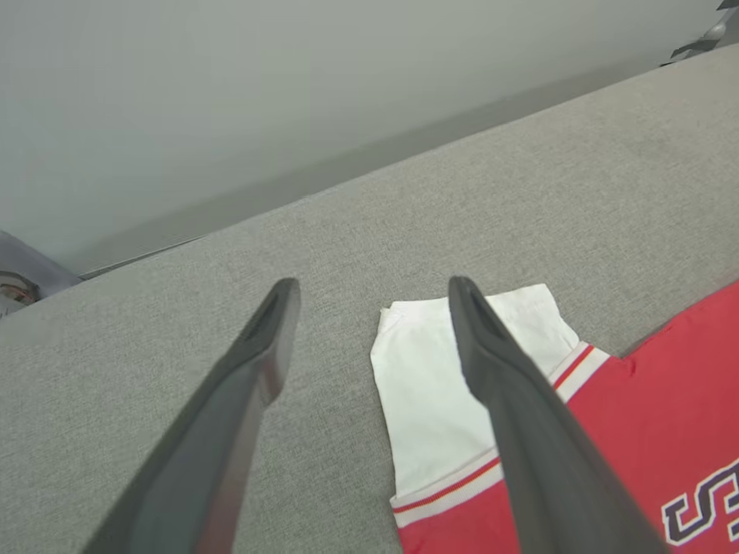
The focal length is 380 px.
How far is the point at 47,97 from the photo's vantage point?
33.0 cm

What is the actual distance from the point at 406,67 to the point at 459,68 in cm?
8.0

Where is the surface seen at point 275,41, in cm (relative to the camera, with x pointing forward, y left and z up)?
(36.7, 9.4, 24.0)

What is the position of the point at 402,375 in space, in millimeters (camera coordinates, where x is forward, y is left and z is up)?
(245, -22, -63)

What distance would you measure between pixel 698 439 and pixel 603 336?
8.0 cm

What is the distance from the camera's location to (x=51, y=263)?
525mm

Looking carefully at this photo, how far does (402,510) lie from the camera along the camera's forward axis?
216mm

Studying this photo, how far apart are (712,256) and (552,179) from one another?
133 millimetres

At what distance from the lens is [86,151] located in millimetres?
395

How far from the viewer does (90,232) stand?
19.69 inches

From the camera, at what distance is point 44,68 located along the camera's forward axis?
1.008ft

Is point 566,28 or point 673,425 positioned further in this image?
point 566,28

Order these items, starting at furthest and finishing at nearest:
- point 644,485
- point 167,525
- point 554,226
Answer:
1. point 554,226
2. point 644,485
3. point 167,525

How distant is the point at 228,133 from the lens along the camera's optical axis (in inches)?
17.36

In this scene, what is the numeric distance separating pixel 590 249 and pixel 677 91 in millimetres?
266

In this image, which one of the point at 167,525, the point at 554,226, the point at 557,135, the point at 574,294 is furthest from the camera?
the point at 557,135

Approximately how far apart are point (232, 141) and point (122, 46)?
0.153 metres

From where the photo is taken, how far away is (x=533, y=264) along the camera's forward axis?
285 mm

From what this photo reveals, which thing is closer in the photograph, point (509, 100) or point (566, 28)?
point (566, 28)

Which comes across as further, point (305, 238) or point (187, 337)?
point (305, 238)

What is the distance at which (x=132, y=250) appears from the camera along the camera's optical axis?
21.97 inches

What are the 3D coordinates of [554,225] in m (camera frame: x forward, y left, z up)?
(0.302, -0.148, 0.042)

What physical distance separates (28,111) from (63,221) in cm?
17.5
